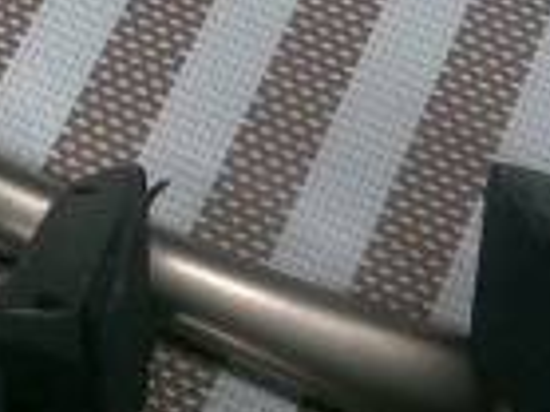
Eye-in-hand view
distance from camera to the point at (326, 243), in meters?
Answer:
0.117 m.
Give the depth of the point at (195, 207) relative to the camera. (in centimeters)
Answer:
11.7 cm.
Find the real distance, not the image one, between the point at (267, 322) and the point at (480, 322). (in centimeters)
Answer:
2.6 cm.
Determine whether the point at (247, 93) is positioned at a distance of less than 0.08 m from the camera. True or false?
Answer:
False.
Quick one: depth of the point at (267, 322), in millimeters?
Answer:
110 mm.
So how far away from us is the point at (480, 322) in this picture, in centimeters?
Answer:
10.1 cm.
